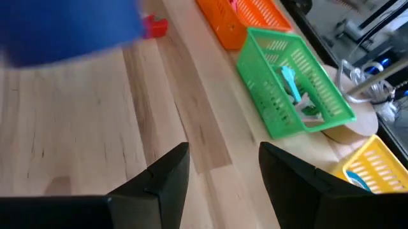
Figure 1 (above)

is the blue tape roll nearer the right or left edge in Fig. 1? left
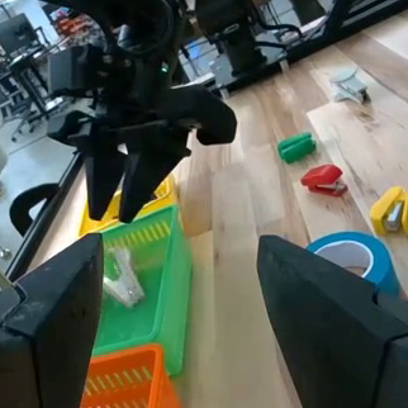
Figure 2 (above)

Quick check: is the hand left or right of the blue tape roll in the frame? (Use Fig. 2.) left
